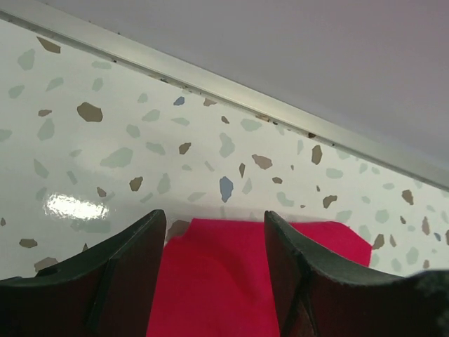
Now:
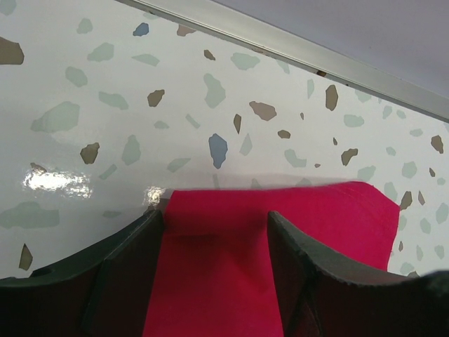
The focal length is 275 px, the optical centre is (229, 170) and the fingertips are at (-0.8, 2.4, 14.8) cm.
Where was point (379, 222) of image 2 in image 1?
[353, 257]
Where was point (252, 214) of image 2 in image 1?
[247, 238]
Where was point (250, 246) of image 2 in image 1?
[244, 262]
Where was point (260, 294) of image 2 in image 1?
[251, 304]
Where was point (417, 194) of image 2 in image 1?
[388, 237]
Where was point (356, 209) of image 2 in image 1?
[333, 244]
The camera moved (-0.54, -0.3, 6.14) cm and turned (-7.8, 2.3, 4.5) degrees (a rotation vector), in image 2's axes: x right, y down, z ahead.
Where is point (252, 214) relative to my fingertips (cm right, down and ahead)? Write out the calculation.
Same point in image 1: (247, 238)
Lens distortion: small
With the camera's turn undone = (247, 238) rotated by (7.8, -2.3, -4.5) degrees = (239, 198)
Shift in y = 198 - 214 = -16 px
Pixels from centre = 198 - 170 = 28 px
Depth = (focal length * move down - pixels from centre * move ahead) / shift = (275 * (-0.3) - 28 * 6.14) / (-16) = (-82.5 - 171.92) / (-16) = -254.42 / (-16) = 15.9 cm
Right of the camera = (x - centre x) * depth / focal length = (252 - 229) * 15.9 / 275 = 1.3 cm
Down from the camera = (y - centre y) * depth / focal length = (214 - 170) * 15.9 / 275 = 2.5 cm
Offset = (right, down, depth) - fingertips = (1.3, 2.5, 15.9) - (-0.8, 2.4, 14.8) = (2.1, 0.1, 1.1) cm
Between the fingers? maybe
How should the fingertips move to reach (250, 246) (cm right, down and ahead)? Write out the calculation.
Same point in image 1: (244, 262)
Lens distortion: small
With the camera's turn undone = (244, 262) rotated by (7.8, -2.3, -4.5) degrees = (238, 221)
Shift in y = 221 - 246 = -25 px
Pixels from centre = 221 - 170 = 51 px
Depth = (focal length * move down - pixels from centre * move ahead) / shift = (275 * (-0.3) - 51 * 6.14) / (-25) = (-82.5 - 313.14) / (-25) = -395.64 / (-25) = 15.8 cm
Right of the camera = (x - centre x) * depth / focal length = (250 - 229) * 15.8 / 275 = 1.2 cm
Down from the camera = (y - centre y) * depth / focal length = (246 - 170) * 15.8 / 275 = 4.4 cm
Offset = (right, down, depth) - fingertips = (1.2, 4.4, 15.8) - (-0.8, 2.4, 14.8) = (2.0, 2.0, 1.0) cm
Between the fingers? no
